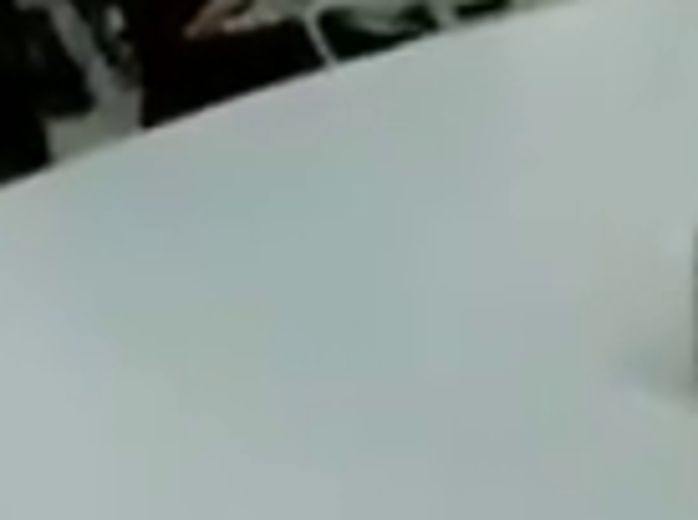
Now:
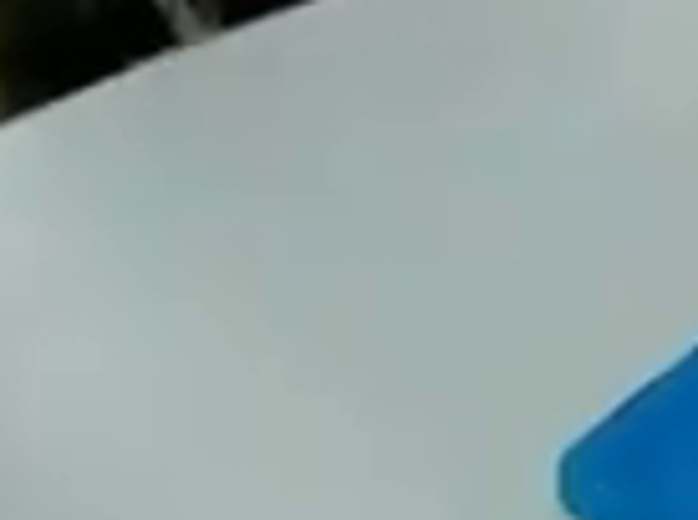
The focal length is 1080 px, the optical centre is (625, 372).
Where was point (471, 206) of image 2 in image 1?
[316, 429]
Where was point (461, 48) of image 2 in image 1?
[339, 193]
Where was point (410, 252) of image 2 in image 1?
[242, 492]
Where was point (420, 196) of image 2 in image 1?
[264, 408]
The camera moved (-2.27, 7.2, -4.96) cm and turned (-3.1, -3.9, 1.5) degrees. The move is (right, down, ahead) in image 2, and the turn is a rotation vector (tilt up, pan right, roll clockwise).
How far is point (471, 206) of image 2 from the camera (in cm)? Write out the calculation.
Match in image 1: (316, 429)
Lens distortion: too large to triangulate
Depth ≈ 44.2 cm
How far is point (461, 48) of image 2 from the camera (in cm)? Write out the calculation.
Match in image 1: (339, 193)
Lens distortion: too large to triangulate
Depth ≈ 64.5 cm
